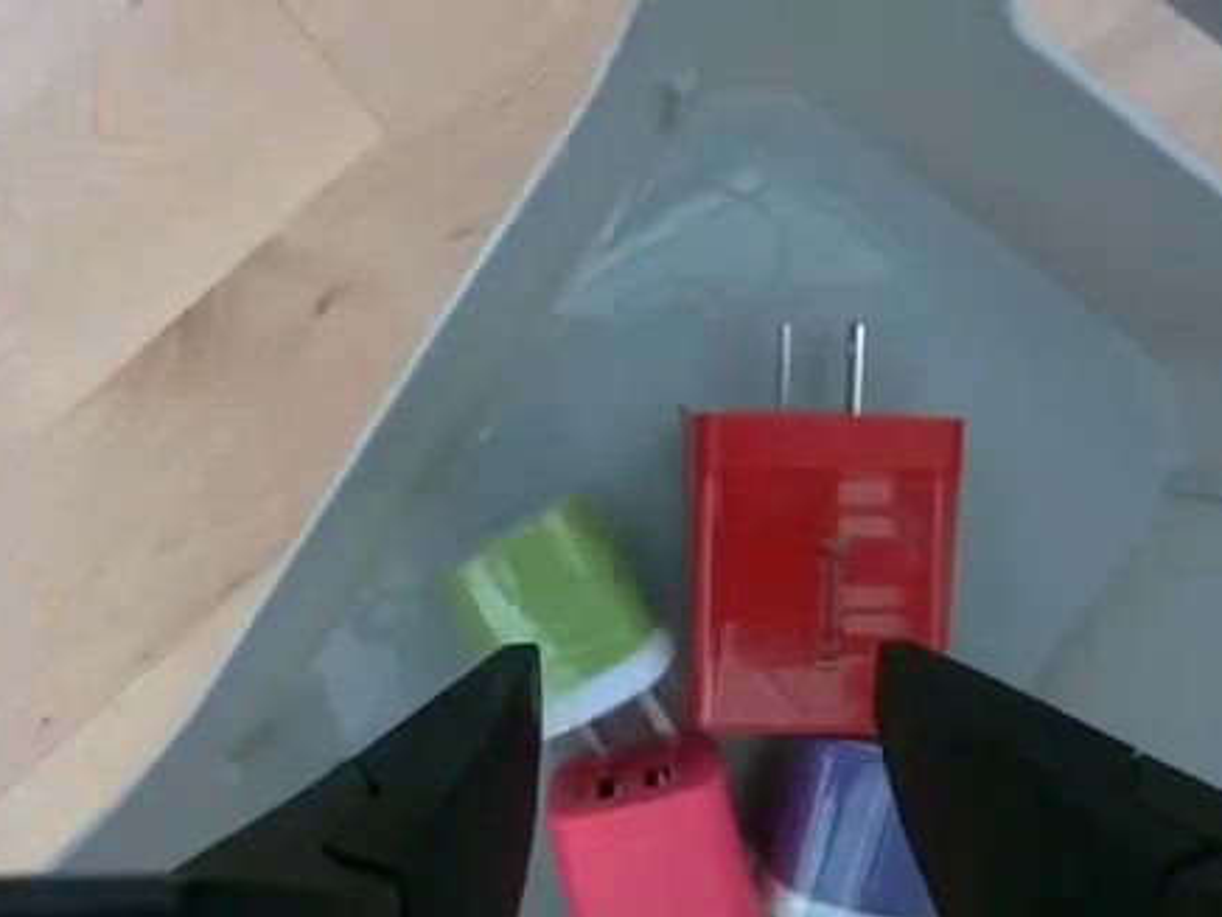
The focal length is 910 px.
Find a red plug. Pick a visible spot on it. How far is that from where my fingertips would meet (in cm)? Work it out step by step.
Where the fingertips would meet: pixel (705, 673), depth ≈ 11.0 cm
Red plug: pixel (822, 489), depth ≈ 15.4 cm
Ahead = object depth - fingertip depth = 15.4 - 11.0 = 4.4 cm
Right of the fingertips ≈ 2.4 cm
Down from the fingertips ≈ -2.3 cm
Straight-line distance = sqrt(ahead^2 + right^2 + down^2) = sqrt(4.4^2 + 2.4^2 + (-2.3)^2) = 5.5 cm
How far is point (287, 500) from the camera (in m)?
0.180
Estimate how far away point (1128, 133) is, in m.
0.126
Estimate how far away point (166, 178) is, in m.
0.172
